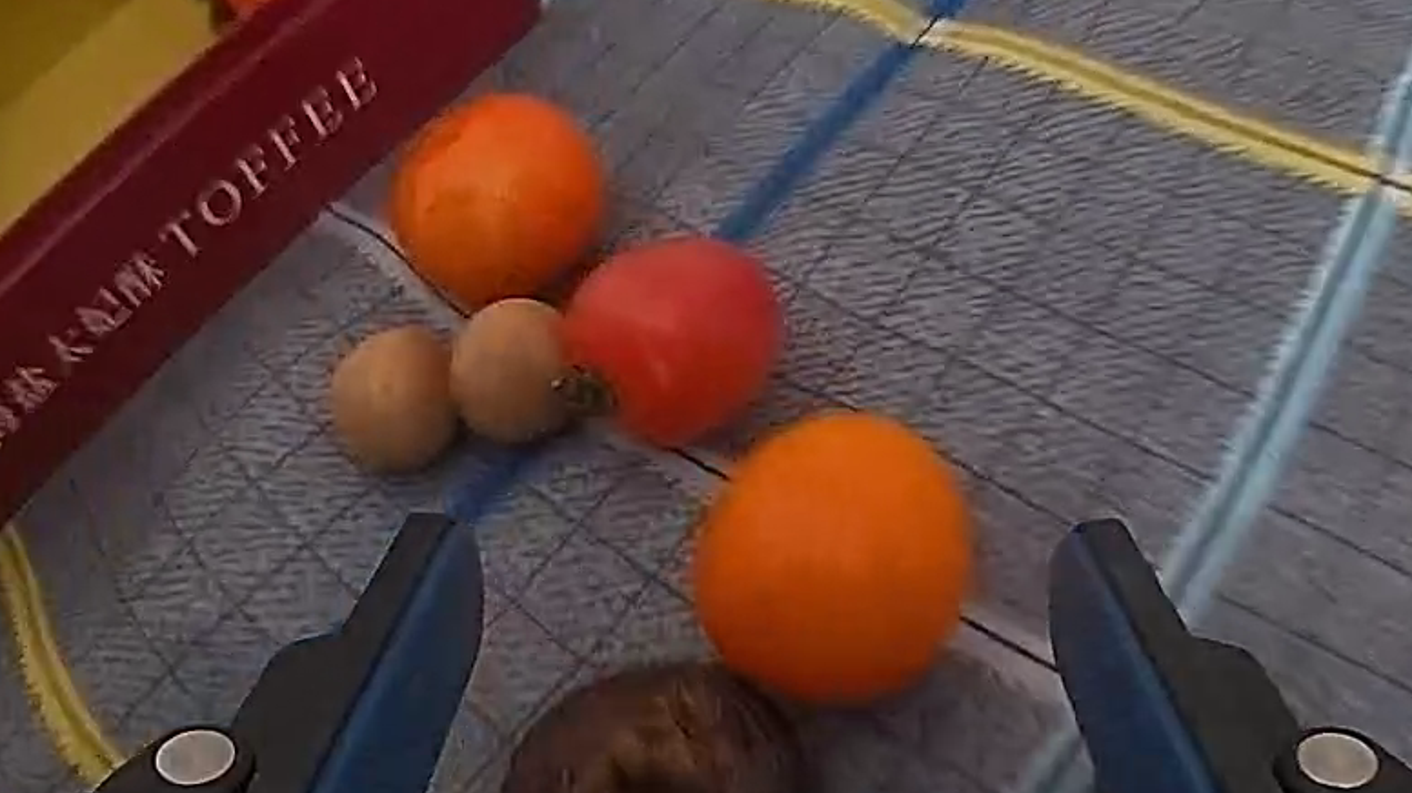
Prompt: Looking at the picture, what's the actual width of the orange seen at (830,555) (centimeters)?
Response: Close to 3.5 centimeters.

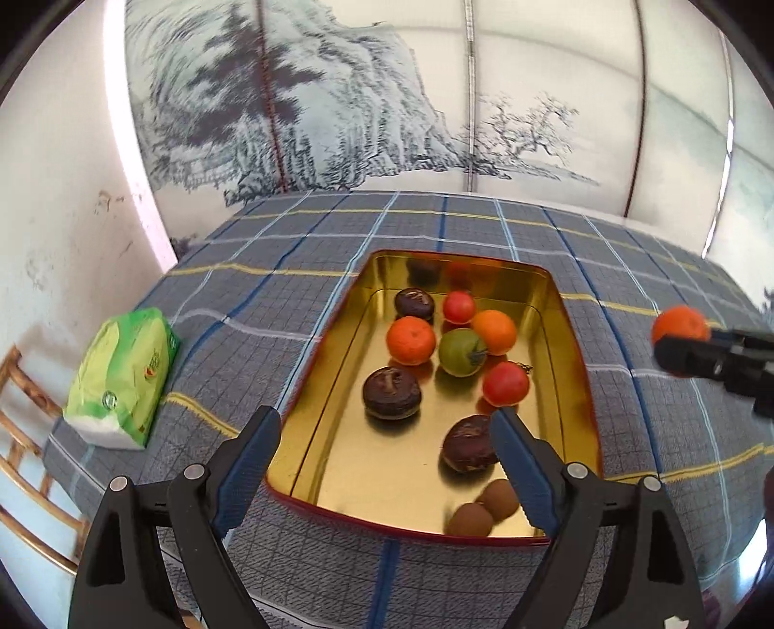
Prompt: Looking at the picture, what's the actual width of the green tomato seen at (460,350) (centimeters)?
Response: Close to 3.6 centimeters.

